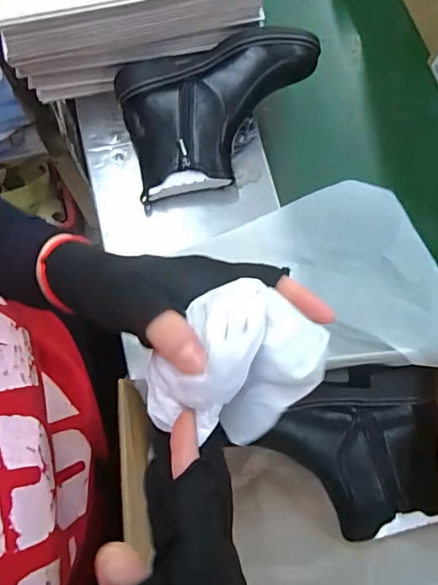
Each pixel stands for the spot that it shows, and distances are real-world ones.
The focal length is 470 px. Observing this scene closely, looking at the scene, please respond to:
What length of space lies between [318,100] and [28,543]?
0.676 m

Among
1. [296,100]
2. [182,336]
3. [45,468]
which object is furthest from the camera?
[296,100]

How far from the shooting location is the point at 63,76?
596mm

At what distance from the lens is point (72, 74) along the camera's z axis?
1.942 ft

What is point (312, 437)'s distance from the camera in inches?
18.53

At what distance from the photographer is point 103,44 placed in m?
0.540

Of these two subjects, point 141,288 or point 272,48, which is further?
point 272,48

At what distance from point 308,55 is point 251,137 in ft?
0.393

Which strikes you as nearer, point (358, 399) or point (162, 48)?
point (358, 399)

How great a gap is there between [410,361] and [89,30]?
1.593ft

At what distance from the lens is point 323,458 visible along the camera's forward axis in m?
0.472

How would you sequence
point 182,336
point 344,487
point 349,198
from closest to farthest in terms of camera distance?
1. point 182,336
2. point 344,487
3. point 349,198

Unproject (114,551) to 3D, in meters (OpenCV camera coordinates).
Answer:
(-0.041, 0.102, 0.185)

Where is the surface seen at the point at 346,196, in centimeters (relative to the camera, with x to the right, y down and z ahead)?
(14.8, -11.1, 54.4)

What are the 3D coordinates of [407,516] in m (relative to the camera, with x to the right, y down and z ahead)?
(0.193, 0.230, 0.481)

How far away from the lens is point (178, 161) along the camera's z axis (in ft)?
1.847

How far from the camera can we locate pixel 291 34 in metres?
0.552

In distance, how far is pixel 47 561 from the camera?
0.846 ft

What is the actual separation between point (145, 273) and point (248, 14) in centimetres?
41.4

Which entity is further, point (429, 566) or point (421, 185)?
point (421, 185)

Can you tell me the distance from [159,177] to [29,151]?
423mm

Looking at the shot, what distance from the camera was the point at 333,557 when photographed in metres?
0.455

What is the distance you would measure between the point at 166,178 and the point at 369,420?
0.356 m
